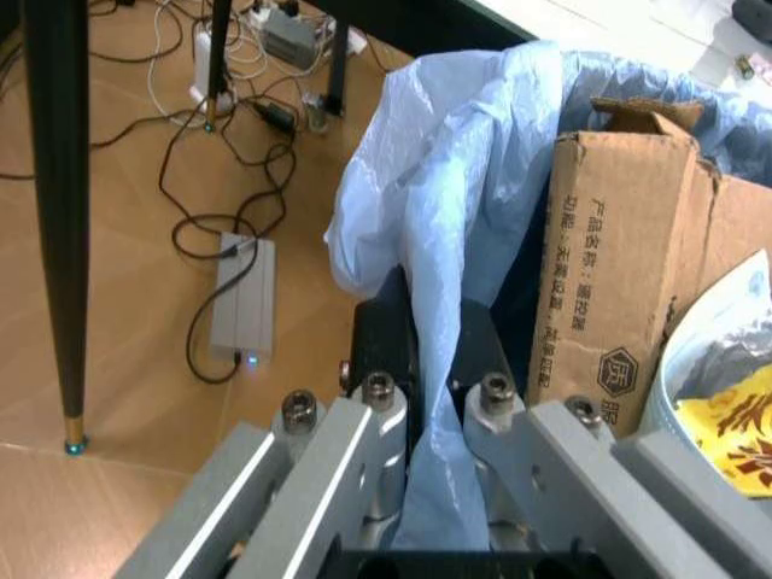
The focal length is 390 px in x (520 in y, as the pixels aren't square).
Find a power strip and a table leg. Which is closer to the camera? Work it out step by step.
Power strip: pixel (241, 300), depth ~ 91.1 cm
Table leg: pixel (54, 217), depth ~ 42.4 cm
Comparison: 42.4 < 91.1
Answer: table leg
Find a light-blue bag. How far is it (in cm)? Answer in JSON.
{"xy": [446, 181], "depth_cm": 10.5}
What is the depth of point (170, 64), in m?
1.227
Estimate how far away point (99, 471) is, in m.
0.686
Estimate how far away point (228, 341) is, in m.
0.857
